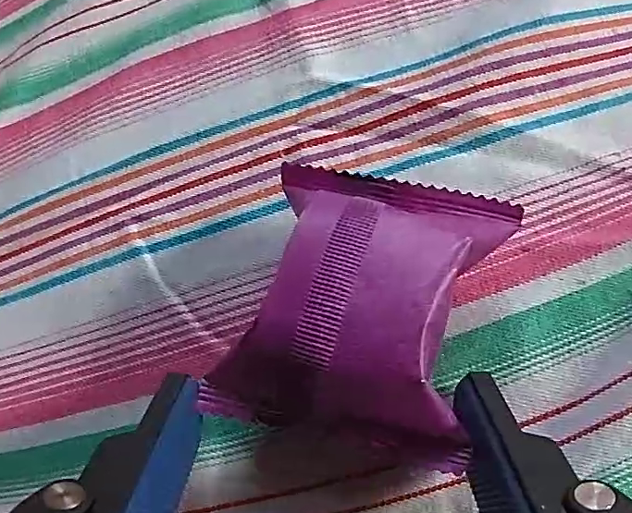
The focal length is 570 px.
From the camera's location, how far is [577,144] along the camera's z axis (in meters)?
0.14

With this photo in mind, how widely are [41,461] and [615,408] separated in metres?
0.15

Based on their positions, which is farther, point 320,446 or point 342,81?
point 342,81

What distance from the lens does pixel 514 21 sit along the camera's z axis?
153 mm

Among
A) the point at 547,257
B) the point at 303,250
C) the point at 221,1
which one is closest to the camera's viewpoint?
the point at 303,250

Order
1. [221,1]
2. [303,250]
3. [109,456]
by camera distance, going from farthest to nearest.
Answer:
[221,1] → [303,250] → [109,456]

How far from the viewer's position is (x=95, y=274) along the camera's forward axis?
153 mm

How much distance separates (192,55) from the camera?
0.573 feet

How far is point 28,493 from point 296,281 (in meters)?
0.10

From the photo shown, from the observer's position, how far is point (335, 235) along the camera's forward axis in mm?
106

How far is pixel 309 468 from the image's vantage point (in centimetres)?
12.3

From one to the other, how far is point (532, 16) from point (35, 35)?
0.18 metres

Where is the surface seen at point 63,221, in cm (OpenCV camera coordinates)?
(-7.8, -1.0, 16.3)

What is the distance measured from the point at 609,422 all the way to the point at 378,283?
6.3cm

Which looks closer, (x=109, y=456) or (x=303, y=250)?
(x=109, y=456)

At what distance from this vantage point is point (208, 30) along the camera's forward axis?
0.18 m

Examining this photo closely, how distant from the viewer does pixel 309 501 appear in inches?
4.73

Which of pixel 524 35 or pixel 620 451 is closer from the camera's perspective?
pixel 620 451

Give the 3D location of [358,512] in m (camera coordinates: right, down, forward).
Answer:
(0.009, 0.057, 0.117)

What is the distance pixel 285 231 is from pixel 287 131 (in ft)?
0.10

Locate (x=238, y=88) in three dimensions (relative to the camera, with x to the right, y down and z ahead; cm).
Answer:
(-2.4, -5.1, 16.6)

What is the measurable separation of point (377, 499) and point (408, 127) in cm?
9.5

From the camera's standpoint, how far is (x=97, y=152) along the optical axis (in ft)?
0.55
